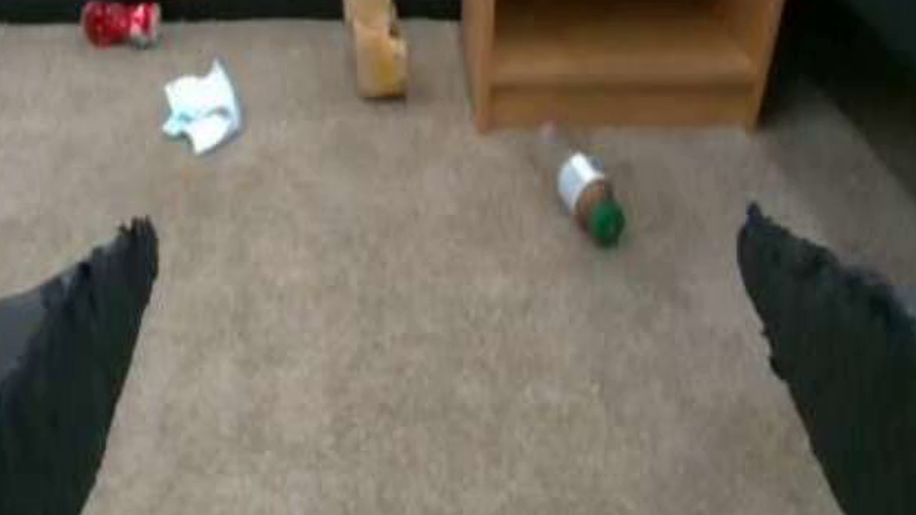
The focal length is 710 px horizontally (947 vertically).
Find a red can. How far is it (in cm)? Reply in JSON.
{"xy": [122, 21], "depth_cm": 115.8}
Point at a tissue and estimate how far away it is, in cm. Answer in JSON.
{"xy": [202, 106], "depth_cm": 101.0}
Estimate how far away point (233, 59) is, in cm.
114.8
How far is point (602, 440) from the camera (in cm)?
65.1
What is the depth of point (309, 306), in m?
0.772
